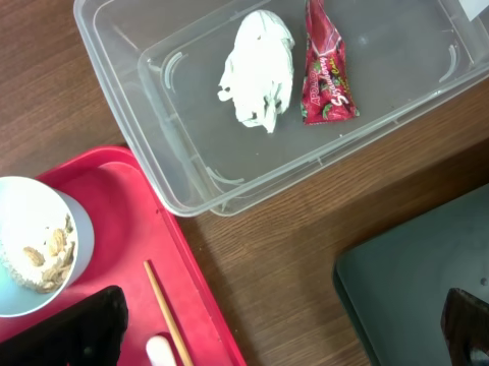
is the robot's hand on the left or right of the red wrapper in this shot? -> left
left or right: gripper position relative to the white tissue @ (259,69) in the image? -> right
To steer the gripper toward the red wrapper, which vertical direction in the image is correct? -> up
